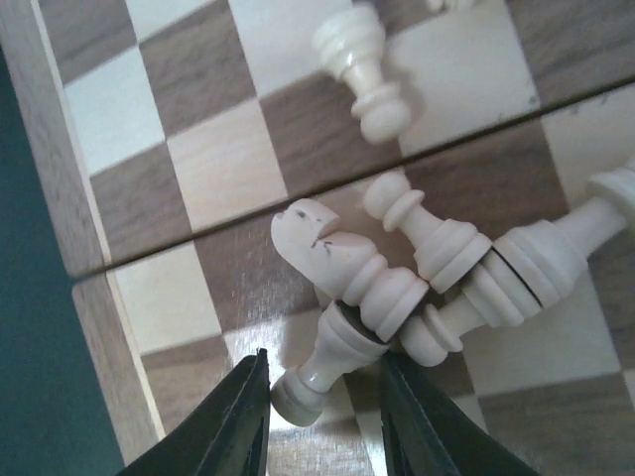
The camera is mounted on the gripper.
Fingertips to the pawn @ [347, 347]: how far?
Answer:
1.6 cm
